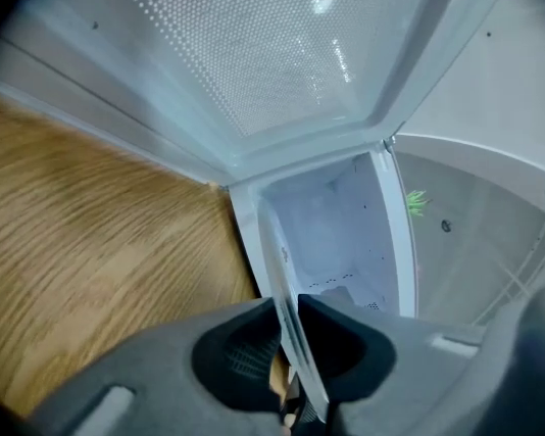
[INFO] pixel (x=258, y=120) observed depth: 11.4 centimeters
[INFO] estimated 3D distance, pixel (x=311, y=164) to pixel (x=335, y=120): 7.2 centimeters
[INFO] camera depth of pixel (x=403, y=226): 17.0 centimeters
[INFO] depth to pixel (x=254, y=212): 21.1 centimeters
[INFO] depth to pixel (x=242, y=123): 11.2 centimeters
